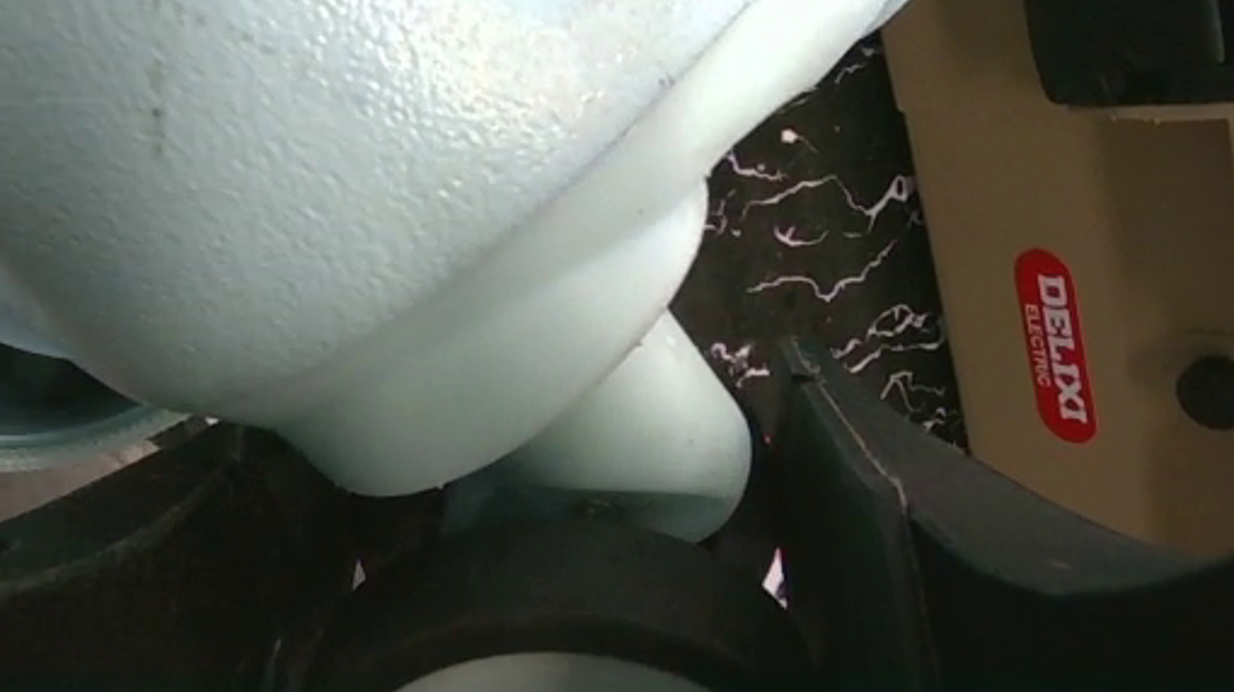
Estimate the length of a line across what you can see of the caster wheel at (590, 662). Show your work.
True size: about 4.6 cm
Edge pixels: (313, 662), (806, 662)
Apparent size = 806 - 313 = 493 px
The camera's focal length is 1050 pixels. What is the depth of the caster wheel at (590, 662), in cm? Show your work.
Depth = focal length * true size / apparent size = 1050 * 4.6 / 493 = 9.8 cm
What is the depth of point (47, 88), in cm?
6.5
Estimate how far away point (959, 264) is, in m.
0.437
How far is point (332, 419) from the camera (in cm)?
8.2
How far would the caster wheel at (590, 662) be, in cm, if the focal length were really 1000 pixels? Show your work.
Depth = focal length * true size / apparent size = 1000 * 4.6 / 493 = 9.3 cm
